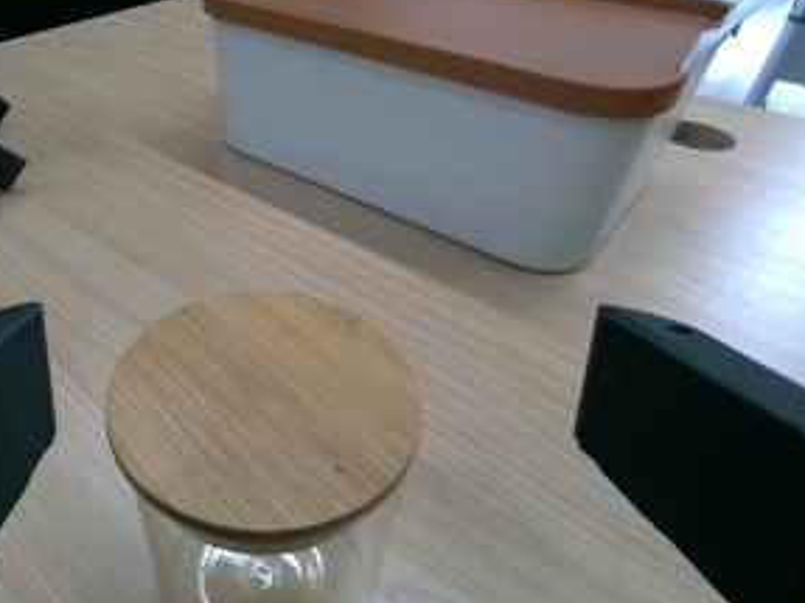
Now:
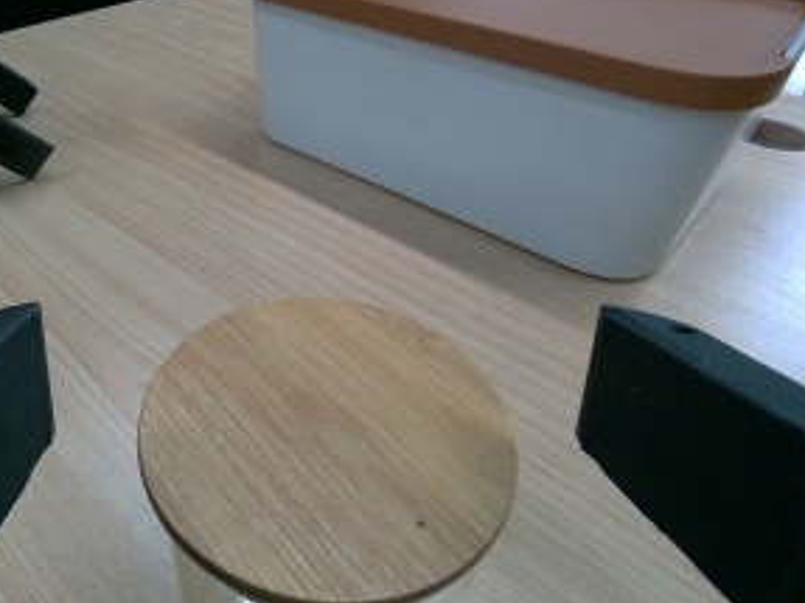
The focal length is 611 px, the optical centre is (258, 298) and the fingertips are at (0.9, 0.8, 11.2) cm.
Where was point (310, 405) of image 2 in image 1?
[252, 380]
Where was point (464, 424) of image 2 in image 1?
[379, 391]
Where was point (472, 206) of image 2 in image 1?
[422, 208]
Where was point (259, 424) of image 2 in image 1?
[208, 396]
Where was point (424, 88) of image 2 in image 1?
[372, 101]
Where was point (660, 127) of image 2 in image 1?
[578, 134]
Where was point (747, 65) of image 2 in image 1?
[647, 78]
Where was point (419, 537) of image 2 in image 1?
[336, 479]
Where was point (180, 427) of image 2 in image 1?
[142, 401]
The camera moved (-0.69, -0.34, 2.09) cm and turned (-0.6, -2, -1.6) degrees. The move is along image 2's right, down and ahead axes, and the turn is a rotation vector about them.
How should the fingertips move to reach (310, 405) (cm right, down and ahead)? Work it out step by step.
Same point in image 1: (252, 380)
Lens distortion: small
Without the rotation = (252, 380) rotated by (0.6, 2, 1.6) degrees = (271, 374)
Disparity in x = 271 − 310 = -39 px
Pixels from centre = 271 − 258 = 13 px
Depth = (focal length × move right − pixels from centre × move ahead) / disparity = (611 × (-0.69) − 13 × 2.09) / (-39) = (-421.59 − 27.17) / (-39) = -448.76 / (-39) = 11.5 cm
Right of the camera = (x − centre x) × depth / focal length = (310 − 258) × 11.5 / 611 = 1.0 cm
Down from the camera = (y − centre y) × depth / focal length = (405 − 298) × 11.5 / 611 = 2.0 cm
From the fingertips = (right, down, depth) − fingertips = (1.0, 2.0, 11.5) − (0.9, 0.8, 11.2) = (0.1, 1.2, 0.3) cm
Would the fingertips close on that exact spot? maybe
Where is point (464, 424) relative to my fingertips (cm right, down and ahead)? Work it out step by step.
Same point in image 1: (379, 391)
Lens distortion: small
Without the rotation = (379, 391) rotated by (0.6, 2, 1.6) degrees = (399, 389)
Disparity in x = 399 − 464 = -65 px
Pixels from centre = 399 − 258 = 141 px
Depth = (focal length × move right − pixels from centre × move ahead) / disparity = (611 × (-0.69) − 141 × 2.09) / (-65) = (-421.59 − 294.69) / (-65) = -716.28 / (-65) = 11.0 cm
Right of the camera = (x − centre x) × depth / focal length = (464 − 258) × 11.0 / 611 = 3.7 cm
Down from the camera = (y − centre y) × depth / focal length = (424 − 298) × 11.0 / 611 = 2.3 cm
From the fingertips = (right, down, depth) − fingertips = (3.7, 2.3, 11.0) − (0.9, 0.8, 11.2) = (2.8, 1.5, -0.2) cm
Would the fingertips close on that exact spot? maybe
